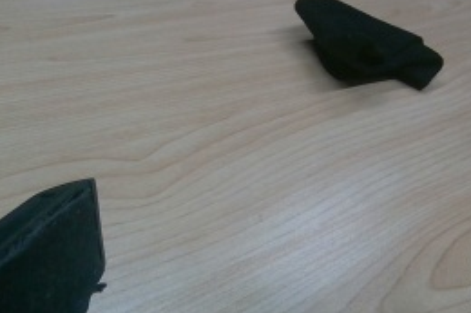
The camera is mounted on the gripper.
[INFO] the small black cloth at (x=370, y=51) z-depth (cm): 24
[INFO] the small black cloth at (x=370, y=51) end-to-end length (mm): 91
